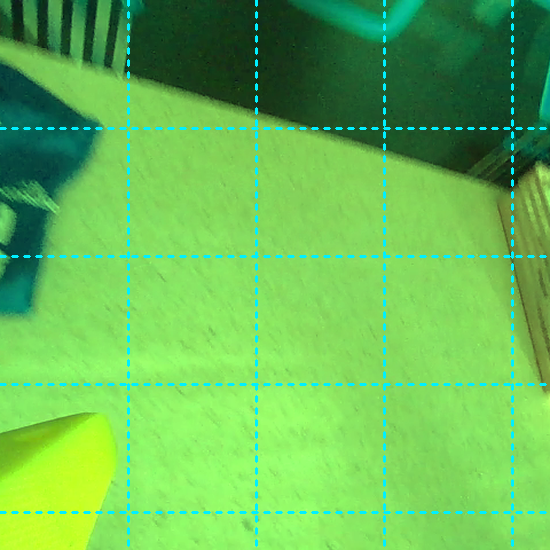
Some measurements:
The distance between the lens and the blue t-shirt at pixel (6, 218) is 12.2 inches.
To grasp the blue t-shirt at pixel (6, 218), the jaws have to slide left.
